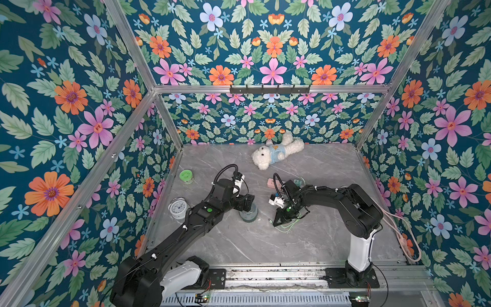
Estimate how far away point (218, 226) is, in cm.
89.8
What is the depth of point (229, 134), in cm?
120.8
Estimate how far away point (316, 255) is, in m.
0.811
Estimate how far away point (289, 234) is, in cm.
87.2
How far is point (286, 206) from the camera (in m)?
0.836
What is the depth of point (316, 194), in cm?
64.9
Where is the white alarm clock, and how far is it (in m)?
(178, 206), 0.923 m
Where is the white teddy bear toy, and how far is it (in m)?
(263, 156), 1.060 m
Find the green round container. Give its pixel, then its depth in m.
(186, 176), 1.019 m
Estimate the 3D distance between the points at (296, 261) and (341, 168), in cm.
60.0
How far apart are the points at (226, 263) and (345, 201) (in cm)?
56.9
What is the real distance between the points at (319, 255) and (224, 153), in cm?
76.9
